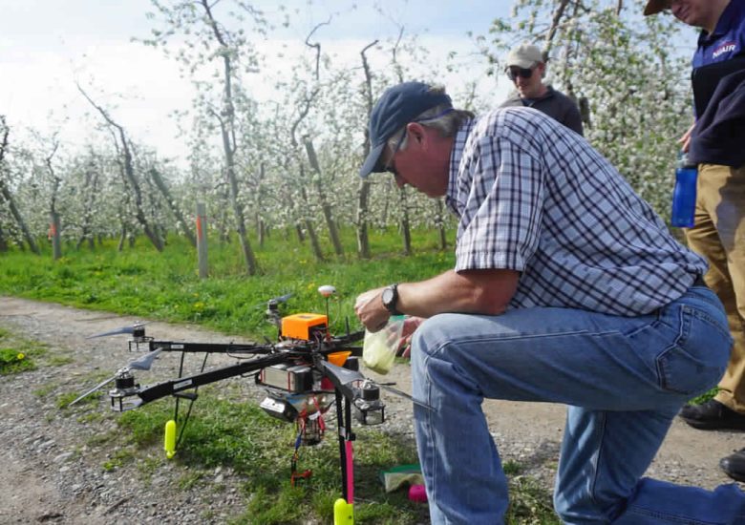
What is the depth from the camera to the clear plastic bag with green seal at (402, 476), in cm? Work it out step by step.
Edge pixels: (382, 482), (421, 472)
Physical size across the view: about 18.8 cm
Size in pixels = sqrt((421 - 382)^2 + (482 - 472)^2) = 40 px
Focal length: about 580 px
Distance = focal length * physical size / size in pixels = 580 * 18.8 / 40 = 272.6 cm
